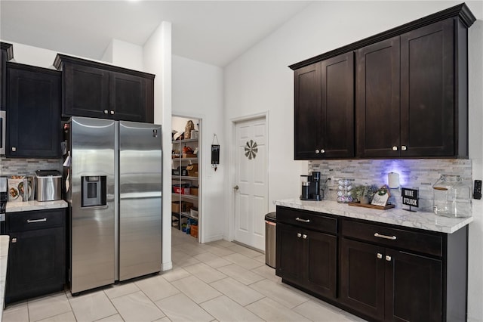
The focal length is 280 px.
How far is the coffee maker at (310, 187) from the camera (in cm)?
329.9
